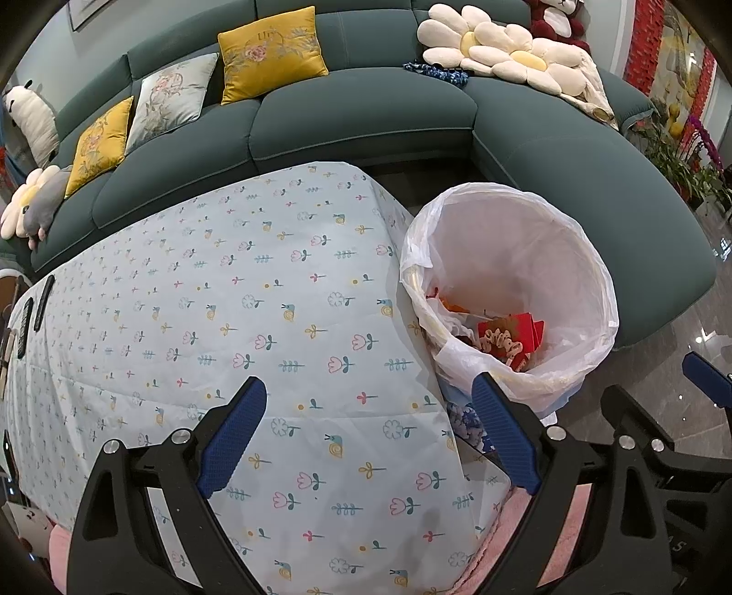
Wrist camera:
Which one is closer to the lens, point (565, 204) or point (559, 117), in this image?
Answer:
That's point (565, 204).
Which one is closer to the lens, point (541, 230) or point (257, 348), in this image?
Answer:
That's point (257, 348).
Which one is closer to the lens, point (327, 279) or point (381, 391), in this image?
Answer:
That's point (381, 391).
What's the distance from my viewpoint to point (605, 331)? No need to be exact.
Answer:
Estimated at 214 mm.
